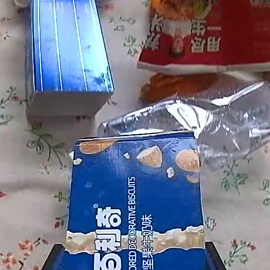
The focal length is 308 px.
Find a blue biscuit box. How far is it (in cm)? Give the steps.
Pixel: (135, 245)
Endpoints: (65, 248), (204, 241)
Size in pixels = sqrt((204 - 65)**2 + (248 - 241)**2) = 139 px
True size ~ 5.5 cm
Depth = focal length * true size / size in pixels = 308 * 5.5 / 139 = 12.2 cm
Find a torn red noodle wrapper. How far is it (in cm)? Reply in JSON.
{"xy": [214, 26], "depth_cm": 25.1}
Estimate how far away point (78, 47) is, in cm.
23.1
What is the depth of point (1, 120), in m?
0.24
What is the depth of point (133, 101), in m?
0.27
